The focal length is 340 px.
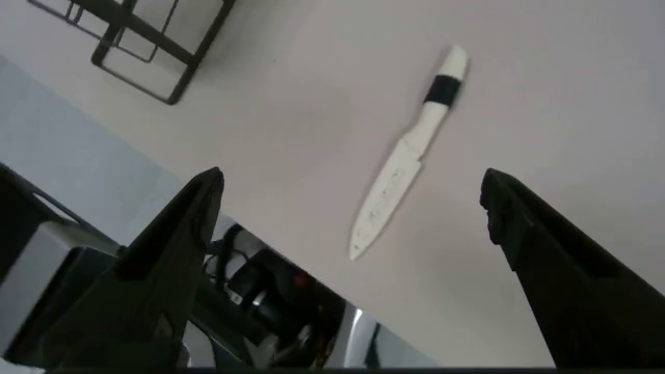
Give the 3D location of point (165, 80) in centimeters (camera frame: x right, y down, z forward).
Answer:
(-16.0, -10.5, 33.3)

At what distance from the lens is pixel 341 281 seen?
0.932 ft

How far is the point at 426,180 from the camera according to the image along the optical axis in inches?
10.70

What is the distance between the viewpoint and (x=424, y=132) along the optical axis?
10.60 inches

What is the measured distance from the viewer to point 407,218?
0.27 metres

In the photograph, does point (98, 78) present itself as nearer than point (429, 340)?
No

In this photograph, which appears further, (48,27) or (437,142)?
(48,27)

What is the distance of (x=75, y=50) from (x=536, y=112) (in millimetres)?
452

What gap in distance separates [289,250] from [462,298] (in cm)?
14.5

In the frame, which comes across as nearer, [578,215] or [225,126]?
[578,215]

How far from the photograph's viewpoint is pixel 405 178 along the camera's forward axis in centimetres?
27.1

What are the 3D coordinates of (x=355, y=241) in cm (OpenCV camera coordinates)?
(2.1, 4.4, 27.9)

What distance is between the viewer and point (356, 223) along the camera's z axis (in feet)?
0.92

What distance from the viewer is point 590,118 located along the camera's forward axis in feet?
0.81

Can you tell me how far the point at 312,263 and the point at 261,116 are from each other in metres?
0.14

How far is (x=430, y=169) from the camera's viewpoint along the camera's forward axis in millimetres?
271

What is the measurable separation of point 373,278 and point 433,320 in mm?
56

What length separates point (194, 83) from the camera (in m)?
0.33

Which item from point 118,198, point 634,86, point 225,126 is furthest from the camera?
point 118,198

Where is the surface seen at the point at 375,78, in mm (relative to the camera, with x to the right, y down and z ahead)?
(39, -91, 285)

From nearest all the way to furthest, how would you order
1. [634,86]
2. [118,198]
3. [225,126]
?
[634,86] < [225,126] < [118,198]

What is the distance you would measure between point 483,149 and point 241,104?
0.693 ft

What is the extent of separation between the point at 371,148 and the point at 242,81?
0.445ft
